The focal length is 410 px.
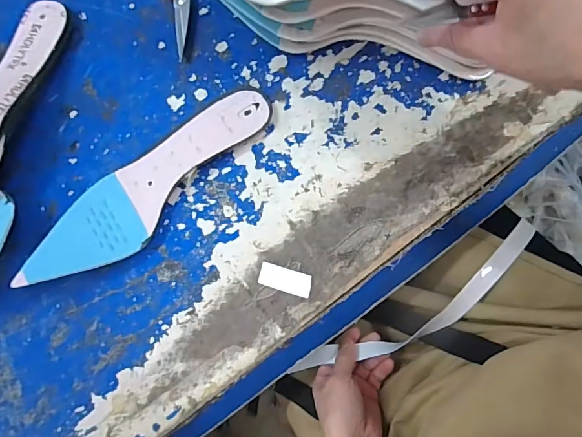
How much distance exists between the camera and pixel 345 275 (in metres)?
0.353

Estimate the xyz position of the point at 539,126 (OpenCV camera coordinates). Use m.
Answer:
(0.211, -0.078, 0.334)

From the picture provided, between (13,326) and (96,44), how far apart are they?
0.284m

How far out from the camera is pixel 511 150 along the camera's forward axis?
0.335 m

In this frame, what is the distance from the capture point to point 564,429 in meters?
0.199

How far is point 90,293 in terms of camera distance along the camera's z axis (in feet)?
1.316

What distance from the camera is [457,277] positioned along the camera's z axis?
440mm

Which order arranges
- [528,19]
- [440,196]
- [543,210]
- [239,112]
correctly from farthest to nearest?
[543,210] > [239,112] > [440,196] > [528,19]

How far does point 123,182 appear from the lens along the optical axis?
0.400m

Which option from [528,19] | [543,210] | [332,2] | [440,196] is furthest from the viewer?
[543,210]

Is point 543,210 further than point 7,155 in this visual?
Yes

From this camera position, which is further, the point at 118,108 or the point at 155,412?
the point at 118,108

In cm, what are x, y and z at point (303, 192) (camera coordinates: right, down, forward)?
(1.2, -2.3, 37.0)

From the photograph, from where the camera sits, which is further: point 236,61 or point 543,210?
point 543,210

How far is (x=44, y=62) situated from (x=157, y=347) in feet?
0.951

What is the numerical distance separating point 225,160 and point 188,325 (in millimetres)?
152

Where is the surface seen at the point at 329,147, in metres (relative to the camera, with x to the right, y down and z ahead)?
(0.035, -0.064, 0.370)

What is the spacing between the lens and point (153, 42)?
419 mm

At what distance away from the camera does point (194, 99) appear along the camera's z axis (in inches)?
15.89

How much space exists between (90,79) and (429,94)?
1.078 feet

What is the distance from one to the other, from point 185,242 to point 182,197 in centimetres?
4.1

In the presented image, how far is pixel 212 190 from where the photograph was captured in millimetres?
388

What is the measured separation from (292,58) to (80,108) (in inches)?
8.46
